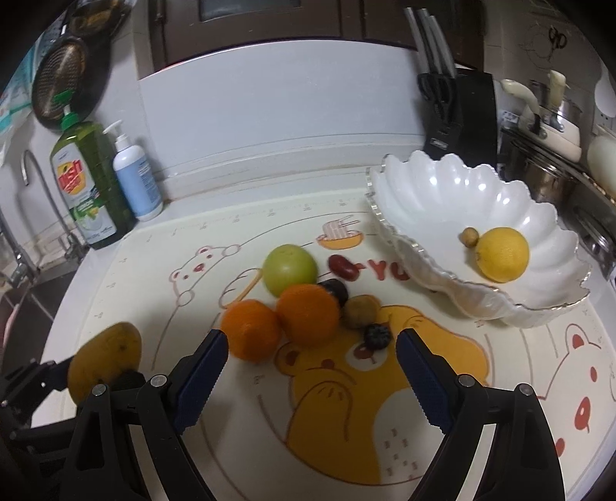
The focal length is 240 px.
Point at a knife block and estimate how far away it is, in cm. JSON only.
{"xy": [460, 112], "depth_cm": 26.4}
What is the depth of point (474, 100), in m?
0.246
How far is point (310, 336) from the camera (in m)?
0.155
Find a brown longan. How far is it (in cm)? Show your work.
Location: (361, 311)
Opposite edges: (359, 295), (363, 326)
Size in the image = sqrt((363 - 359)**2 + (326 - 295)**2) = 31 px
Actual size ~ 2.4 cm
Depth = focal length * actual size / size in the image = 240 * 2.4 / 31 = 18.6 cm
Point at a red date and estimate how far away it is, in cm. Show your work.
Location: (343, 266)
Opposite edges: (327, 261), (359, 275)
Size in the image = sqrt((359 - 327)**2 + (275 - 261)**2) = 35 px
Actual size ~ 3.2 cm
Depth = focal length * actual size / size in the image = 240 * 3.2 / 35 = 21.9 cm
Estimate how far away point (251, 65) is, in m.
0.272
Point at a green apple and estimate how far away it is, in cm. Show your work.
Location: (290, 269)
Opposite edges: (261, 279), (314, 258)
Size in the image = sqrt((314 - 261)**2 + (279 - 258)**2) = 57 px
Actual size ~ 4.8 cm
Depth = focal length * actual size / size in the image = 240 * 4.8 / 57 = 20.2 cm
